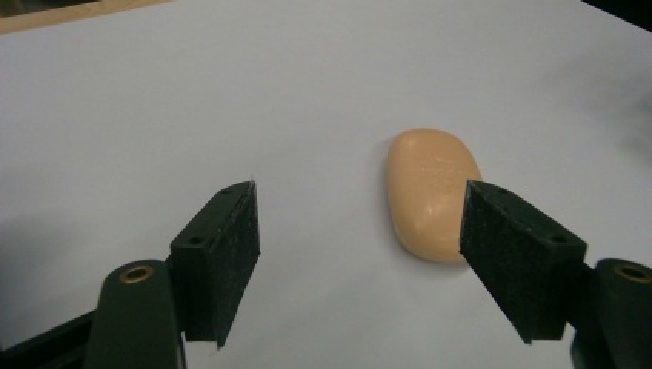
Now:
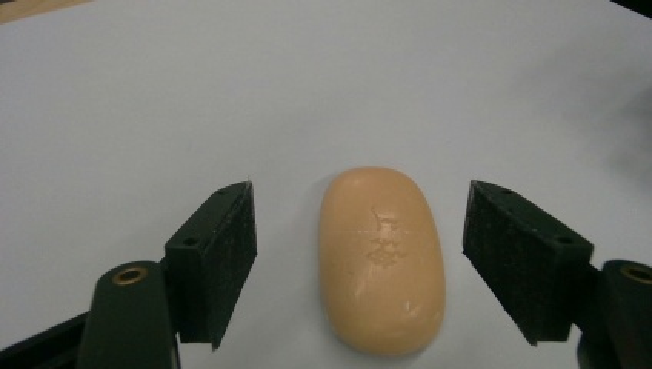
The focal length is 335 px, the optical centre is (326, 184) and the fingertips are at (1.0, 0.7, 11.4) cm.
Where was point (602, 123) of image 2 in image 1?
[617, 114]
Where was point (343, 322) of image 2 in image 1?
[409, 232]
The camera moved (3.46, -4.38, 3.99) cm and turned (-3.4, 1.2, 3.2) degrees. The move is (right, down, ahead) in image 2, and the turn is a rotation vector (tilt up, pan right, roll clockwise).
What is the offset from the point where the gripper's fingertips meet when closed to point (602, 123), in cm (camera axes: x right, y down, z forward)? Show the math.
Match in image 1: (617, 114)
Lens distortion: small
Corrected for the turn = (617, 114) rotated by (3.4, -1.2, -3.2) degrees = (604, 78)
Parallax in y = 78 - 123 = -45 px
Pixels from centre = 78 - 184 = -106 px
Depth = (focal length * move down - pixels from centre * move ahead) / parallax = (335 * (-4.38) - (-106) * 3.99) / (-45) = (-1467.3 - (-422.94)) / (-45) = -1044.36 / (-45) = 23.2 cm
Right of the camera: about 19.3 cm
Down from the camera: about -4.3 cm
Offset = (right, down, depth) - fingertips = (19.3, -4.3, 23.2) - (1.0, 0.7, 11.4) = (18.3, -5.0, 11.8) cm
Between the fingers? no
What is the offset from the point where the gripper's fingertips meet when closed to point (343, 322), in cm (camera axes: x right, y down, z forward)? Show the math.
Match in image 1: (409, 232)
Lens distortion: small
Corrected for the turn = (409, 232) rotated by (3.4, -1.2, -3.2) degrees = (403, 207)
Parallax in y = 207 - 322 = -115 px
Pixels from centre = 207 - 184 = 23 px
Depth = (focal length * move down - pixels from centre * move ahead) / parallax = (335 * (-4.38) - 23 * 3.99) / (-115) = (-1467.3 - 91.77) / (-115) = -1559.07 / (-115) = 13.6 cm
Right of the camera = (x - centre x) * depth / focal length = (343 - 326) * 13.6 / 335 = 0.7 cm
Down from the camera = (y - centre y) * depth / focal length = (322 - 184) * 13.6 / 335 = 5.6 cm
Offset = (right, down, depth) - fingertips = (0.7, 5.6, 13.6) - (1.0, 0.7, 11.4) = (-0.3, 4.9, 2.2) cm
Between the fingers? no
